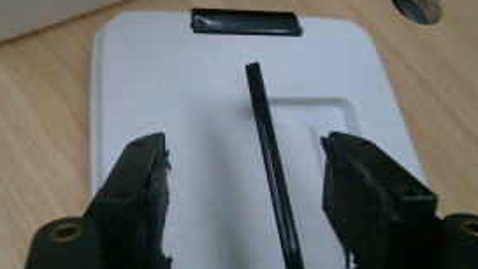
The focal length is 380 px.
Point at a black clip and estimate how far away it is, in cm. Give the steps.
Position in the image: (246, 21)
Edge pixels: (192, 21), (299, 23)
Apparent size = √((299 − 192)² + (23 − 21)²) = 107 px
Real size ≈ 6.8 cm
Depth = focal length × real size ÷ apparent size = 380 × 6.8 ÷ 107 = 24.1 cm
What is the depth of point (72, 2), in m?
0.23
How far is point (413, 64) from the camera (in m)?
0.29
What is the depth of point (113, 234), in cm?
7.3
